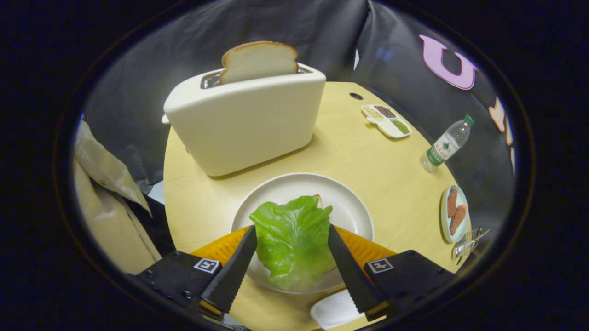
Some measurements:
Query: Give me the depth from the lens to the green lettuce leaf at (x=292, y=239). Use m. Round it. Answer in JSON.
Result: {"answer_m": 0.13}
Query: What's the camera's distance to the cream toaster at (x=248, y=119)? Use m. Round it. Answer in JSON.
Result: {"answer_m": 0.17}
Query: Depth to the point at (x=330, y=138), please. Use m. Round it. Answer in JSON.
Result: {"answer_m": 0.33}
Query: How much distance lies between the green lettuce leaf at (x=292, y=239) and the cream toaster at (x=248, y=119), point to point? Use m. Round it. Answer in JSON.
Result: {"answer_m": 0.16}
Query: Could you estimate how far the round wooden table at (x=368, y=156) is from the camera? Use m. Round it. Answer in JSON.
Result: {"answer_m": 0.31}
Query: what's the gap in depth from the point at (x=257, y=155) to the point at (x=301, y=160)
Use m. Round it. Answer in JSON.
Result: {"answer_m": 0.05}
